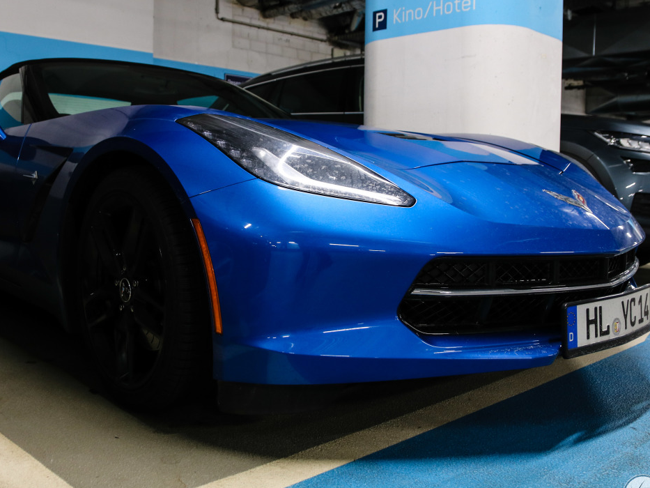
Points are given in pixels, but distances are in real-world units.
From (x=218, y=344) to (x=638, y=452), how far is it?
96 cm

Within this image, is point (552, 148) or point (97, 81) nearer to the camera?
point (97, 81)

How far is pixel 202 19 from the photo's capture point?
8274 millimetres

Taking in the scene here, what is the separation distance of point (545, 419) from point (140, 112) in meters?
1.30

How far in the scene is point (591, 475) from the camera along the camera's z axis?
1380 millimetres

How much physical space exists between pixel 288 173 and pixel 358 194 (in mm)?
154

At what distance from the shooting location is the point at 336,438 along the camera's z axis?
153 centimetres

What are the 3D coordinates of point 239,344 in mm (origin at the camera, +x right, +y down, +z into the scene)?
(-175, 203, 1305)

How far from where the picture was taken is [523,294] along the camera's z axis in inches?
57.5

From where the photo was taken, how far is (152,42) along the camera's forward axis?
7268 mm

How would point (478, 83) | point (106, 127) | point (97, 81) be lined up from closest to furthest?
1. point (106, 127)
2. point (97, 81)
3. point (478, 83)

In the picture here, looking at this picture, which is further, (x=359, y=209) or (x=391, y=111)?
(x=391, y=111)

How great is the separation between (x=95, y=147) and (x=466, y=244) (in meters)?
0.97

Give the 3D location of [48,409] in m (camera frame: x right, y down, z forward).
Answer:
(-0.72, 0.43, 1.63)

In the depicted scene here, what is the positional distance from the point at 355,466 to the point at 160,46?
7320mm

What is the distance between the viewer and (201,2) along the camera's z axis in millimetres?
8251

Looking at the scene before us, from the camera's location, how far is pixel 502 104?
3.42 m

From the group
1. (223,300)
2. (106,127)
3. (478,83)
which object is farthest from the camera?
(478,83)

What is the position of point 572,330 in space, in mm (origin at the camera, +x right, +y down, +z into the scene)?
(544, 189, 1469)

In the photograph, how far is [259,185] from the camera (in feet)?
4.33

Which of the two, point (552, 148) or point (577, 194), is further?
point (552, 148)

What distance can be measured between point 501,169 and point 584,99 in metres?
16.2

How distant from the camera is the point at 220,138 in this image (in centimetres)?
145
